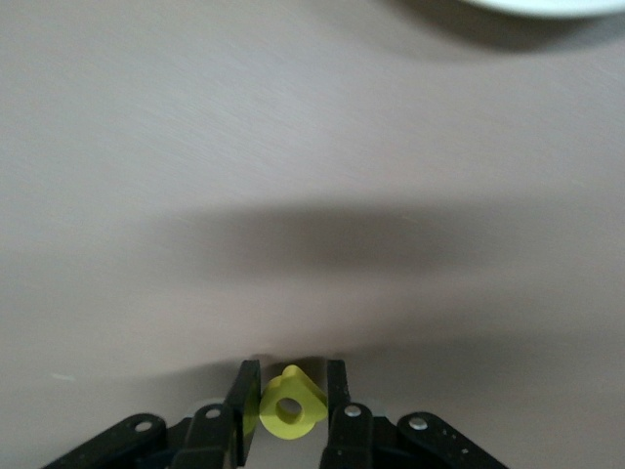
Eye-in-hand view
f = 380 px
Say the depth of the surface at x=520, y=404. 6.7 inches
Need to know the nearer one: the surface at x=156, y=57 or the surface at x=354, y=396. the surface at x=156, y=57
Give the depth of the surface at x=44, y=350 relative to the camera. 6.2 inches
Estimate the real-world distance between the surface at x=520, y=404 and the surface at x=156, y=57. 8.3 inches
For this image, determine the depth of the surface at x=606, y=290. 6.4 inches
